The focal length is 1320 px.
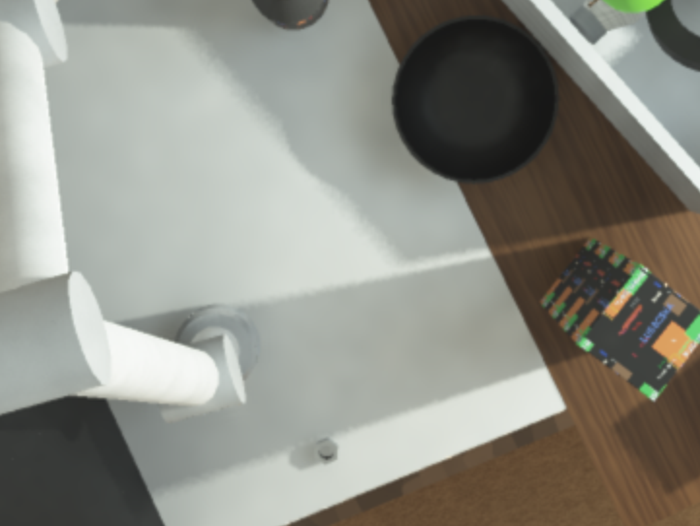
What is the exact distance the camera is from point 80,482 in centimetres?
97.5

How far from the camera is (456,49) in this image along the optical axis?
1.085 metres

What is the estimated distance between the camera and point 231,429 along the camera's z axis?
3.724 ft

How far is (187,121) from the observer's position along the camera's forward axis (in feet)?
3.627

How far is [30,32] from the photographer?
71.6cm

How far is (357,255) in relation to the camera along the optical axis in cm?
111.6

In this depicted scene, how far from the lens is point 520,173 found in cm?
110.6

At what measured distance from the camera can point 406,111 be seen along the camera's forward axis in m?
1.078

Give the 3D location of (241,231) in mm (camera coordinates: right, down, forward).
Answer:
(-92, -26, 1115)

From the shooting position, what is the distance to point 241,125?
3.626 feet
